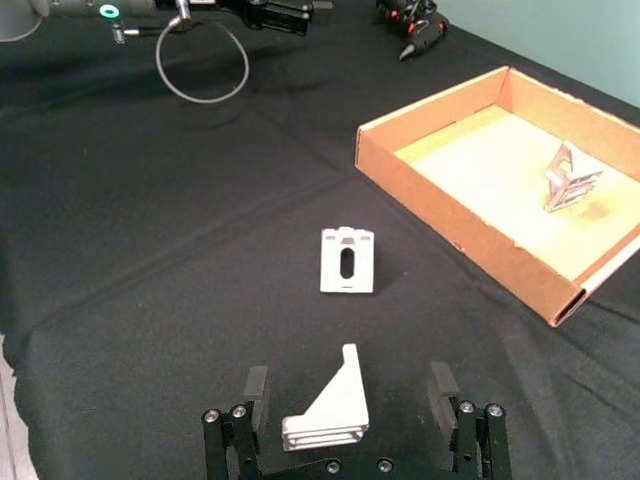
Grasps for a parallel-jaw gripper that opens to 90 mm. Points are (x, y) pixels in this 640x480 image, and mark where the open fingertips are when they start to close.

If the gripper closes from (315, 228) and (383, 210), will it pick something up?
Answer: No

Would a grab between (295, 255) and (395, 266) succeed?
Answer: Yes

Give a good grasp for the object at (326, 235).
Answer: [[304, 269], [386, 270]]

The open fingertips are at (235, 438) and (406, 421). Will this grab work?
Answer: Yes

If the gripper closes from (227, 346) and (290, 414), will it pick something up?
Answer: No

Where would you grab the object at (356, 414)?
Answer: [[264, 422], [377, 410]]

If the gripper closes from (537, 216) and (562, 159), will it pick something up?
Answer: Yes

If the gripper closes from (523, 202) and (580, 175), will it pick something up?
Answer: Yes

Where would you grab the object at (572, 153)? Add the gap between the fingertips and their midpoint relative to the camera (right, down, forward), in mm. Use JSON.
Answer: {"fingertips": [[529, 161], [585, 211]], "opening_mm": 65, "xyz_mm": [199, -47, 328]}

